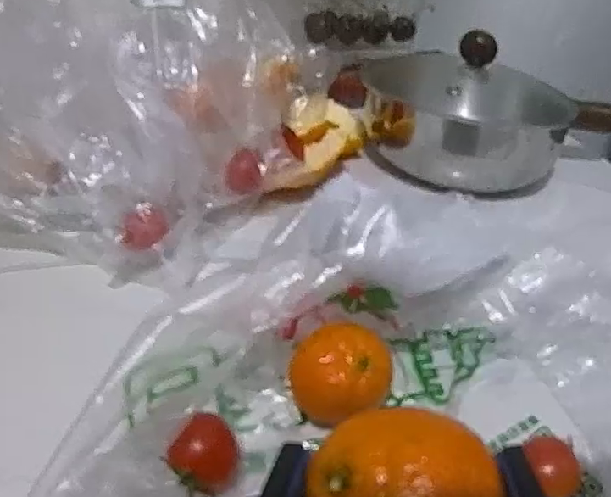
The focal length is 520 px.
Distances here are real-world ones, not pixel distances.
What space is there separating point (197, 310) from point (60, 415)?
9.2 centimetres

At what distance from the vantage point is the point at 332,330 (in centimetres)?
19.7

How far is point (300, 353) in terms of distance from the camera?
19.4 centimetres

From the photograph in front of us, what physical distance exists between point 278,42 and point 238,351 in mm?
299

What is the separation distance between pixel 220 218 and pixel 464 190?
17.0 cm

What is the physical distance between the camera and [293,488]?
0.319 feet

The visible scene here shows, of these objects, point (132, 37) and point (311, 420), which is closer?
point (311, 420)

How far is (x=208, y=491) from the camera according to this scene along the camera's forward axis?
6.53 inches

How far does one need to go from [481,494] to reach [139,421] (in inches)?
4.84

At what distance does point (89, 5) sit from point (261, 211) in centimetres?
16.9

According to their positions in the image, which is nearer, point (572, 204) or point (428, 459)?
point (428, 459)

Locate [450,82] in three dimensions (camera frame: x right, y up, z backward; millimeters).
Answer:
(99, 122, -351)

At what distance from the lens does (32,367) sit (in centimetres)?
22.8

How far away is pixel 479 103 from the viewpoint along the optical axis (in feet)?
1.106

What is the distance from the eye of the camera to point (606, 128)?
0.394 m

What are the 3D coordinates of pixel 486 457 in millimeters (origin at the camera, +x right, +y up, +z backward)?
(37, -43, -98)

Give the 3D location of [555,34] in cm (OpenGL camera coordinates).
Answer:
(34.8, 33.1, -65.9)

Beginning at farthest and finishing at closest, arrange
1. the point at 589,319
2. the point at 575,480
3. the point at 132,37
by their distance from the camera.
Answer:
the point at 132,37 > the point at 589,319 > the point at 575,480

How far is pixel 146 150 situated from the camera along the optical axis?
270 millimetres

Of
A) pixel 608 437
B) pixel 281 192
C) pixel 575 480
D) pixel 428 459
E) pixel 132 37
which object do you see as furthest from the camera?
pixel 281 192

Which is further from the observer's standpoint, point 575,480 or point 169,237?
point 169,237

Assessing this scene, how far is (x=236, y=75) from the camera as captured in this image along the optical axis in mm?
305

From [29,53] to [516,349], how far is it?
0.288 meters
